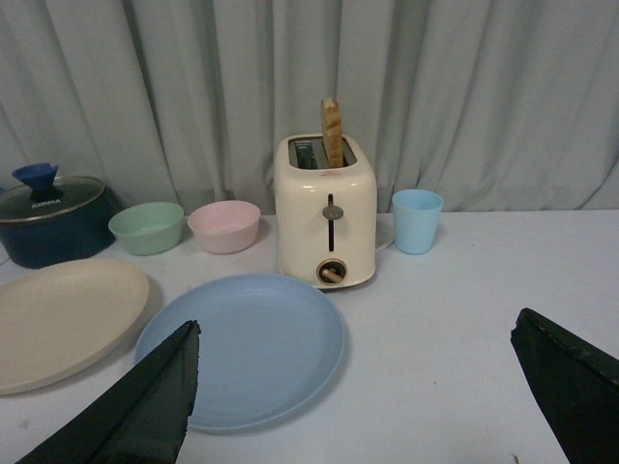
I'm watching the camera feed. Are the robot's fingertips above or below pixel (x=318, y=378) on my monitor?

Above

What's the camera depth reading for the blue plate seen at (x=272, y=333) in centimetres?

About 45.7 cm

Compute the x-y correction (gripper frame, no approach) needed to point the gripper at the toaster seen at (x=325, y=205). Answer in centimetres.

Right 0.9 cm and down 12.6 cm

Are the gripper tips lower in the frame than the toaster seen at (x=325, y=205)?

Yes

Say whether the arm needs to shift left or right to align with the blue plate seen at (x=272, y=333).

Left

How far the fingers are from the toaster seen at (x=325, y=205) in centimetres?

About 35.9 cm

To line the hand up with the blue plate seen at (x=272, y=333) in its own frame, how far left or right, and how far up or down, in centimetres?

Left 5.4 cm and down 25.8 cm

